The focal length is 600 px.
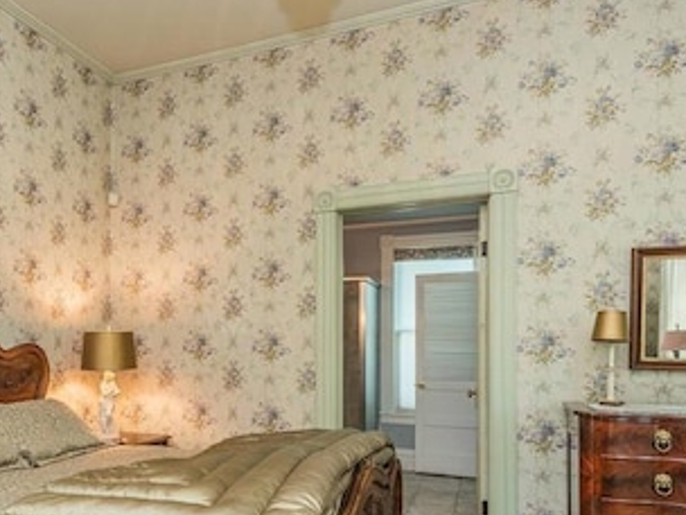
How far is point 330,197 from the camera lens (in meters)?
3.61

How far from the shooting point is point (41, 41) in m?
3.47

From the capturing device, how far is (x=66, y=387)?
133 inches

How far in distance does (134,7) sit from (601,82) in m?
2.44

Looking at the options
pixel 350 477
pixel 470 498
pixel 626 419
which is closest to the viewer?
pixel 350 477

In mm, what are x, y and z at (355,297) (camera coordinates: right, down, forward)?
(78, 408, 5902)

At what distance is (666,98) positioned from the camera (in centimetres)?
327

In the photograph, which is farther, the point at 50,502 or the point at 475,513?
the point at 475,513

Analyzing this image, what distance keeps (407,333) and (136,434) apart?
3.32 metres

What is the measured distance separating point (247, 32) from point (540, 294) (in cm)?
222

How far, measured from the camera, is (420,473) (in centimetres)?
576

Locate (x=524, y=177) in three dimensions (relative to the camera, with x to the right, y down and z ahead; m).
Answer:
(0.88, -0.38, 3.38)

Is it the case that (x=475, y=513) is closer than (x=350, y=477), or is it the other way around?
(x=350, y=477)

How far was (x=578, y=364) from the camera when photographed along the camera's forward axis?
10.4ft

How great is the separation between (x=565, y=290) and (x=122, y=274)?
2627 mm

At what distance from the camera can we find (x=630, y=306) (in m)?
3.15

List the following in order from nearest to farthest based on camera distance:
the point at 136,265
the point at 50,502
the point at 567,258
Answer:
the point at 50,502
the point at 567,258
the point at 136,265

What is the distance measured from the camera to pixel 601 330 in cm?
296

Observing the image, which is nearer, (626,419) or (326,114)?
(626,419)

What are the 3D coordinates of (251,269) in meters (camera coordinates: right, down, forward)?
(-0.58, 0.09, 3.69)

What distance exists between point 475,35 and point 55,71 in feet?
7.84

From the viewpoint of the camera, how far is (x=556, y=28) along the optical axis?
3.46 metres

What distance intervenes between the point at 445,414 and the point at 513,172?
3.06m
